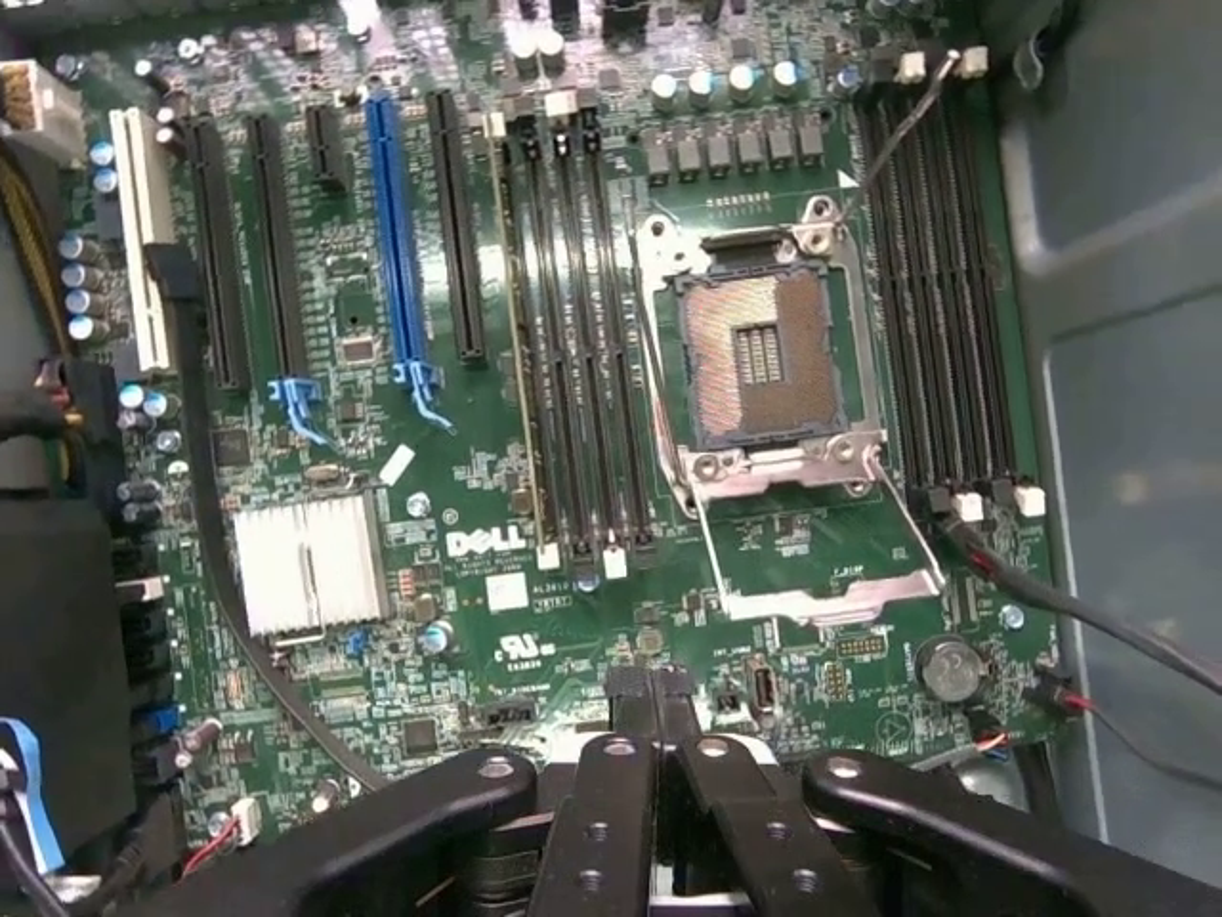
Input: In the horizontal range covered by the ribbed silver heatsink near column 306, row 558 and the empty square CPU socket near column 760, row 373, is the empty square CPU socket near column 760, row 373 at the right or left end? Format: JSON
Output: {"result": "right"}
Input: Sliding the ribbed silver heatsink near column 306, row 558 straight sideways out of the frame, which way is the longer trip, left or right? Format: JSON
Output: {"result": "right"}
